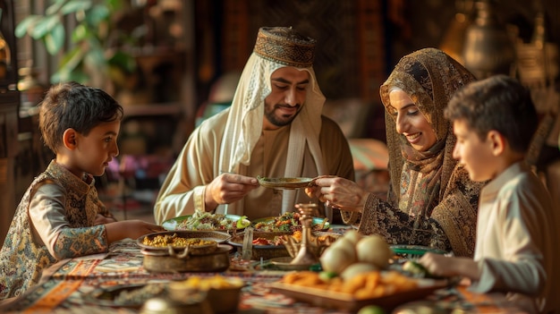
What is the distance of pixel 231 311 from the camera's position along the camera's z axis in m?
2.29

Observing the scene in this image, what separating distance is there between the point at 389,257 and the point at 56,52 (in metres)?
7.63

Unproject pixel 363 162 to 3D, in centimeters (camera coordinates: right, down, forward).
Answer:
(72, 5, 743)

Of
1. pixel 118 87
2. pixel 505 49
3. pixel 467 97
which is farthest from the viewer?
pixel 118 87

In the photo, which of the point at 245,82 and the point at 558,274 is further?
the point at 245,82

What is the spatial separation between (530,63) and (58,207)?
771cm

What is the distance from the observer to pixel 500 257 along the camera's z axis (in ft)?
8.23

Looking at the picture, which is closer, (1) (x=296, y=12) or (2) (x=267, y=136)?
(2) (x=267, y=136)

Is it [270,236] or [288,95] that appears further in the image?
[288,95]

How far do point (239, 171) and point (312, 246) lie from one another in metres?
1.44

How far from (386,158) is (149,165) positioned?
3.44m

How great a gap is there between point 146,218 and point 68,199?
5568 mm

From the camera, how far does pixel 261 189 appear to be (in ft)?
13.9

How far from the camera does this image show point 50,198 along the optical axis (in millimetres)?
3199

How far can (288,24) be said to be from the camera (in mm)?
11789

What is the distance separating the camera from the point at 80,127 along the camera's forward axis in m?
3.32

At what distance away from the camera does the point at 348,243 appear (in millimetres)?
2518

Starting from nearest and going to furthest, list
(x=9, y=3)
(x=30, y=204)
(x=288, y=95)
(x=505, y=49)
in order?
(x=30, y=204), (x=288, y=95), (x=9, y=3), (x=505, y=49)

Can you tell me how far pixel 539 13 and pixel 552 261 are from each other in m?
7.99

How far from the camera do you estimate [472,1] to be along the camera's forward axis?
10.9 metres

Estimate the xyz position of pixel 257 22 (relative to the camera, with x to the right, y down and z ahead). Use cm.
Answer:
(-32, -187, 1201)

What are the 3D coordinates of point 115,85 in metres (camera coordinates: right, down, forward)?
(-2.12, -0.93, 11.15)

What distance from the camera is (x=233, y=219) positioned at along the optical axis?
370 centimetres
